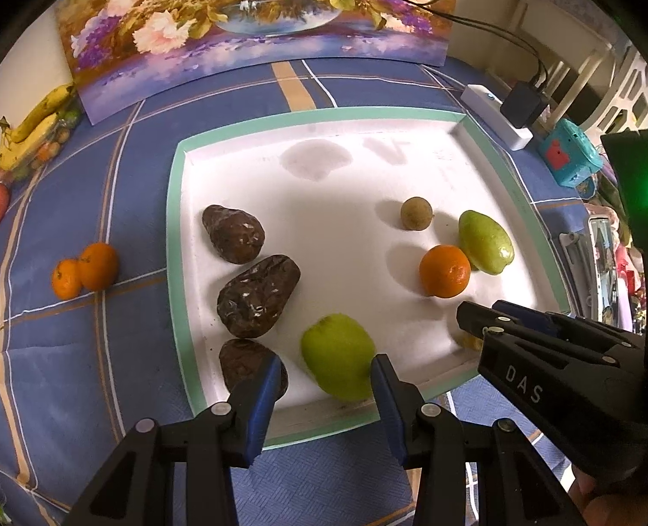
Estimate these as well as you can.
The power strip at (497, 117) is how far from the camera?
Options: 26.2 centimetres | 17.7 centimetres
26.2 centimetres
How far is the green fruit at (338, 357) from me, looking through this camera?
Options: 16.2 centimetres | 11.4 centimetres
11.4 centimetres
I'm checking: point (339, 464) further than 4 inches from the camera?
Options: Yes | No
Yes
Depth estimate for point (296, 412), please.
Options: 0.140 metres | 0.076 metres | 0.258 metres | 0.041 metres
0.140 metres
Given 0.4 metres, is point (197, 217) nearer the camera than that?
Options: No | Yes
Yes
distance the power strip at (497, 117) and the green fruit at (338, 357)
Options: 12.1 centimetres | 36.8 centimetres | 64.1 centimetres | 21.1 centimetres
36.8 centimetres
